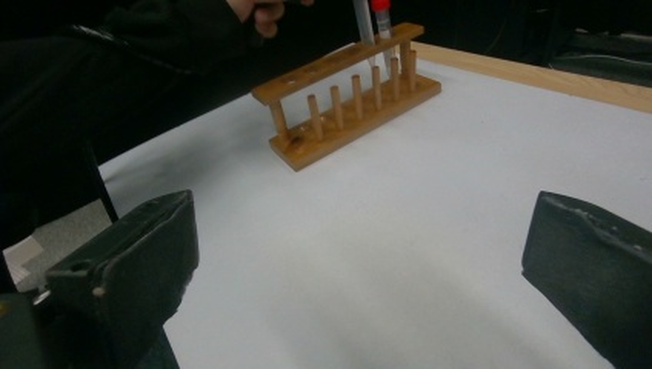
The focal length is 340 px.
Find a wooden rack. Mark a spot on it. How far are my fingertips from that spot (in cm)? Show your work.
Where the fingertips would meet: pixel (351, 203), depth ≈ 11.2 cm
Wooden rack: pixel (305, 142), depth ≈ 40.6 cm
Ahead = object depth − fingertip depth = 40.6 − 11.2 = 29.4 cm
Right of the fingertips ≈ -3.3 cm
Down from the fingertips ≈ -5.7 cm
Straight-line distance = √(ahead² + right² + down²) = √(29.4² + (-3.3)² + (-5.7)²) = 30.1 cm
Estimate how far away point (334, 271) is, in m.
0.281
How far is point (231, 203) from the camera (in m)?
0.369
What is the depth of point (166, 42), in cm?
32.0
